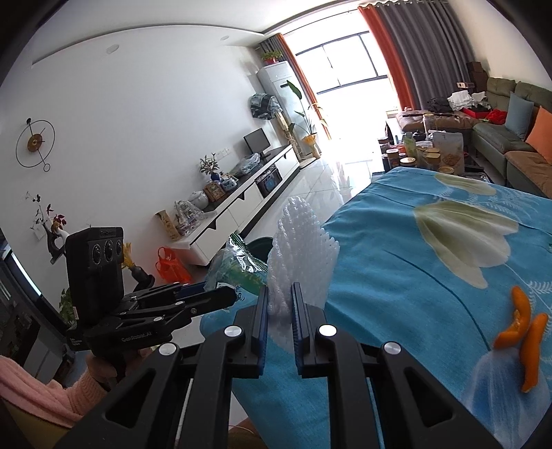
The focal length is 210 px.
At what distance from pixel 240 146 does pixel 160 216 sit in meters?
1.395

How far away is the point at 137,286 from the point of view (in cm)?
127.5

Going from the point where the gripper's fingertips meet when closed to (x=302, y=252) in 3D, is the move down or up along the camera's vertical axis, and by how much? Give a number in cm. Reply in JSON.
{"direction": "up", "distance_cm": 2.8}

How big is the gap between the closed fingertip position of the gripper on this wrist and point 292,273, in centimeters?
1.7

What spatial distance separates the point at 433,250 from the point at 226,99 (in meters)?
2.842

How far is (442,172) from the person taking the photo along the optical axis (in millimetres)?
640

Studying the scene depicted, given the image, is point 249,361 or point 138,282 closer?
point 249,361

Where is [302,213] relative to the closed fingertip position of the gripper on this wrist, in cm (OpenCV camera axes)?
(1.7, -5.5, 2.4)

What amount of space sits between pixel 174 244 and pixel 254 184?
98.7 cm

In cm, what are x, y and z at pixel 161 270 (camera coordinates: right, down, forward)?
(-86.9, 23.0, 140.9)

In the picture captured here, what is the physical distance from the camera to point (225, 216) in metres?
1.797

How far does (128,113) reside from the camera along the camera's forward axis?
1.299 metres

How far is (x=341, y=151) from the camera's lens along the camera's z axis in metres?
3.006

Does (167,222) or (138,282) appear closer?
(138,282)

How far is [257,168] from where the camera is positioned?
89.79 inches

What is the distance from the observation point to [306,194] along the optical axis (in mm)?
2237

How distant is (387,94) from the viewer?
110.82 inches

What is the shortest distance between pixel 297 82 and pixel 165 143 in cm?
230.3

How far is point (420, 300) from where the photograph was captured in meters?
0.152

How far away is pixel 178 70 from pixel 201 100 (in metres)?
0.519

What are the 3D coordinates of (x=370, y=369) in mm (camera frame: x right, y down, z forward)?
(33, 47, 61)

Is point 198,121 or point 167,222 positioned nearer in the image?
point 167,222

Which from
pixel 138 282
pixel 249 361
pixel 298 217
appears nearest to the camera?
pixel 249 361

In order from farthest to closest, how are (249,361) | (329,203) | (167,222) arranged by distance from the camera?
(329,203), (167,222), (249,361)

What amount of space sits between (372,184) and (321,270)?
26.5cm

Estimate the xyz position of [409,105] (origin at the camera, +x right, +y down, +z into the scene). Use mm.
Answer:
(1998, -2029, 2280)

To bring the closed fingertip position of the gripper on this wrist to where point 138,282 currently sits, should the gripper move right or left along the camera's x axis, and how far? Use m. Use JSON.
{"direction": "left", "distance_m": 0.989}
